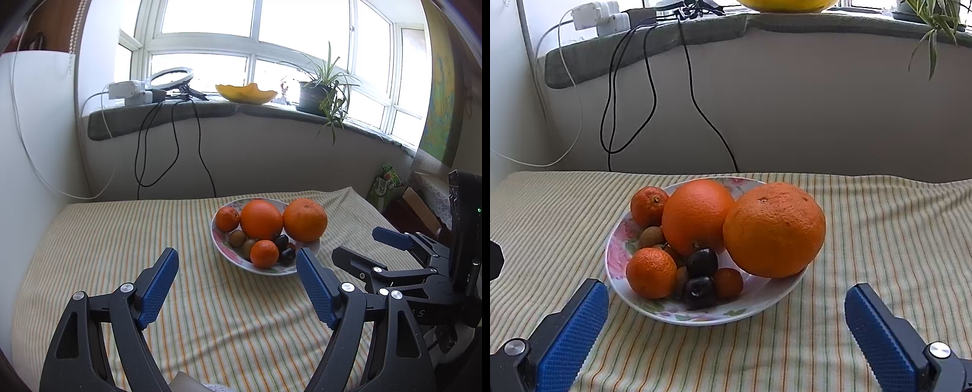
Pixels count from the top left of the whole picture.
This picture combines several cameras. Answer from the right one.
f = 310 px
The depth of the floral plate at (618, 256) is 0.252 m.
Between the spot at (954, 330) and the spot at (535, 196), the one lying at greater depth is the spot at (535, 196).
From the viewpoint of this photo, the spot at (897, 118) is 0.443 m away.
The distance from the camera to the spot at (820, 7) comes out to 0.426 m.
